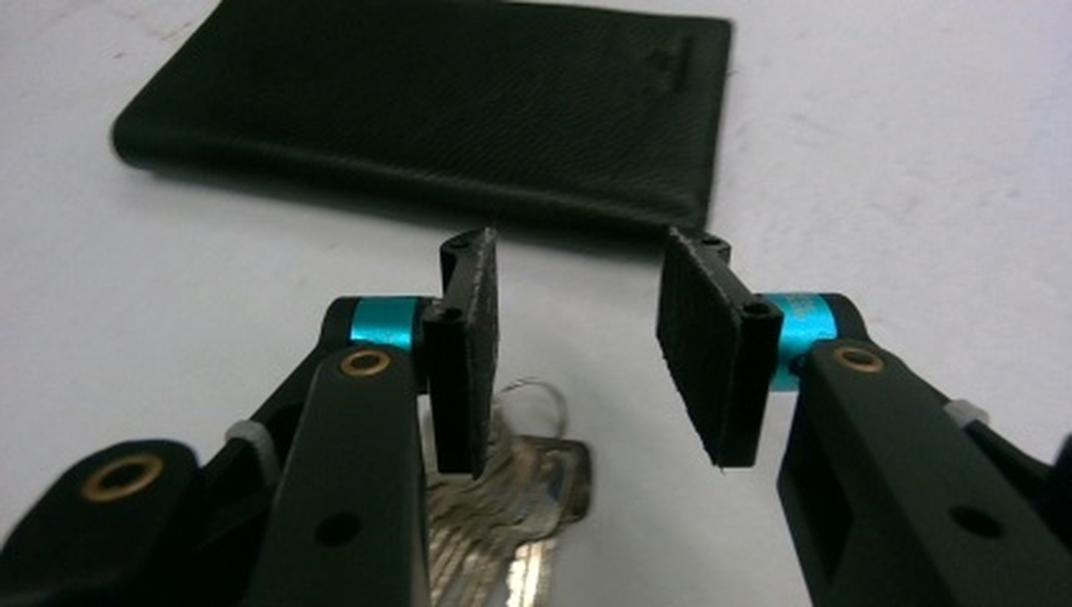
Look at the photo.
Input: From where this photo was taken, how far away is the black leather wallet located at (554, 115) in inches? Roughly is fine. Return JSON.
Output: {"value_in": 6}
